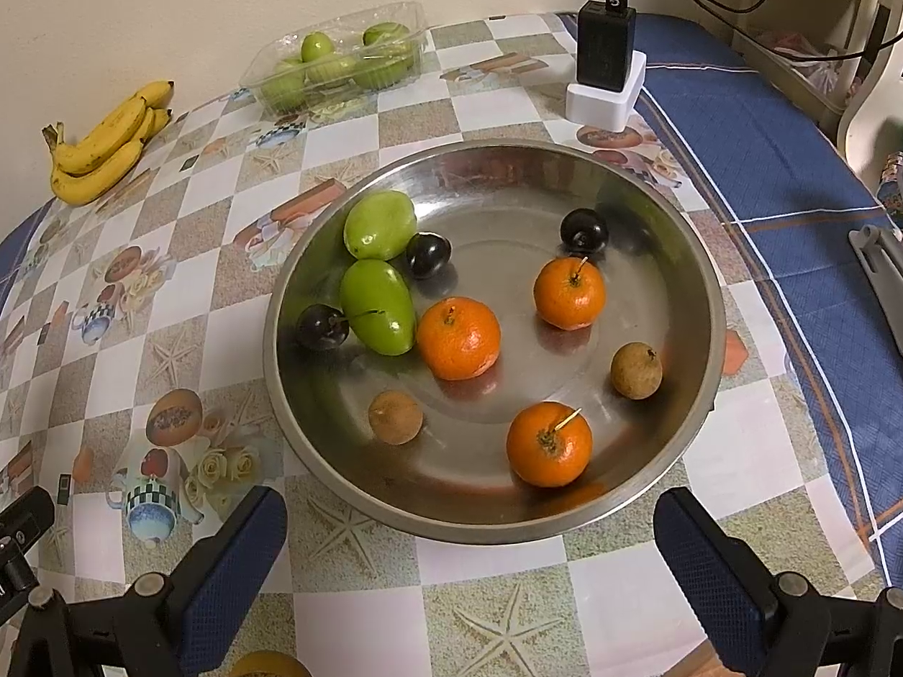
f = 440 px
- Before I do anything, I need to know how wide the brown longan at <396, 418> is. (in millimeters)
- about 25 mm
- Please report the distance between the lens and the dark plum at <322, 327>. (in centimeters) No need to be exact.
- about 21 cm
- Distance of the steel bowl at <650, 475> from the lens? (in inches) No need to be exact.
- about 6 in
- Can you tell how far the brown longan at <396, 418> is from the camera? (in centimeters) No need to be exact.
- about 20 cm
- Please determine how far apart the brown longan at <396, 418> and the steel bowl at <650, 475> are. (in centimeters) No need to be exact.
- about 11 cm
